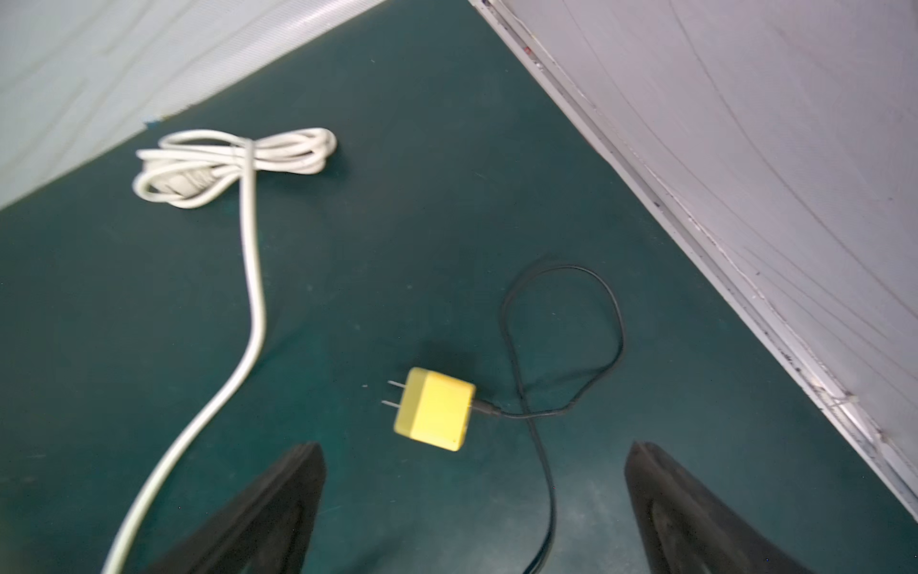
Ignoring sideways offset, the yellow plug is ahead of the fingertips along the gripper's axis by 9 centimetres.
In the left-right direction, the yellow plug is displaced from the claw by 2 centimetres left.
